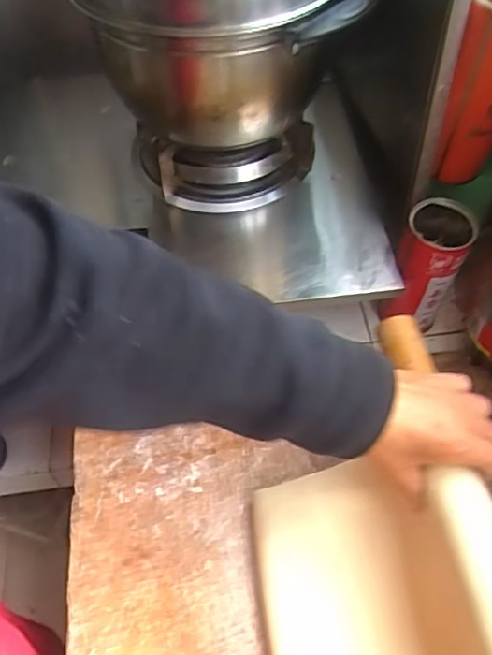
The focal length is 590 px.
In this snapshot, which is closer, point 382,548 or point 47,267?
point 47,267

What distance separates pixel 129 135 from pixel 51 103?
0.131 meters

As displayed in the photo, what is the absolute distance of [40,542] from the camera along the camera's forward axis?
3.886 ft

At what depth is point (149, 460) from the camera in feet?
1.886

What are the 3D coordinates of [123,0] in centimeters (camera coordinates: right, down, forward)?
(-10.1, -27.1, 49.9)

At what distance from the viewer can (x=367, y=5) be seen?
19.35 inches

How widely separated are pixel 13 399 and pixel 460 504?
29.9 centimetres

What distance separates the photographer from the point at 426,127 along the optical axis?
518mm

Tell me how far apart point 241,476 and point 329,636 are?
16.0 centimetres

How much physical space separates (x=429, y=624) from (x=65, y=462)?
69.9 centimetres

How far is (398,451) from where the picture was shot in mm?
395

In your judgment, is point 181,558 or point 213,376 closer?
point 213,376

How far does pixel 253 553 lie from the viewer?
51.8 centimetres

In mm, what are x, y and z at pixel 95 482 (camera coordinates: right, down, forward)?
(-143, 148, 565)

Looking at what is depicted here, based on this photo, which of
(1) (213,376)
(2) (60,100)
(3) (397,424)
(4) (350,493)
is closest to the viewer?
(1) (213,376)

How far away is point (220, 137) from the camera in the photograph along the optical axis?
22.97 inches

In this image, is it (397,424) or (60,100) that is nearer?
(397,424)

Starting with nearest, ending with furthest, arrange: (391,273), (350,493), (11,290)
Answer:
(11,290)
(350,493)
(391,273)

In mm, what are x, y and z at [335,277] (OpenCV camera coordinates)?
(92, -51, 600)

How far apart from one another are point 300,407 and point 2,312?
0.183 meters

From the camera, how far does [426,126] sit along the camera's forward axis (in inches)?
20.42

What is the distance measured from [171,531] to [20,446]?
506 millimetres

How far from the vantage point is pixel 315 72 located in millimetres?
591
